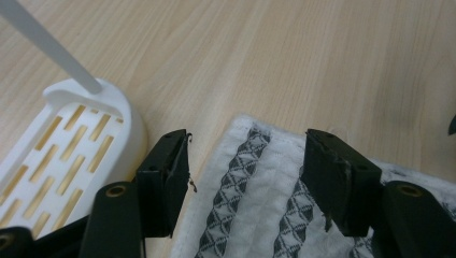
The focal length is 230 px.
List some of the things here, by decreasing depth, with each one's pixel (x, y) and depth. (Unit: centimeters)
- white plastic basket: [87, 137]; 13.2 cm
- white patterned cloth: [251, 199]; 12.7 cm

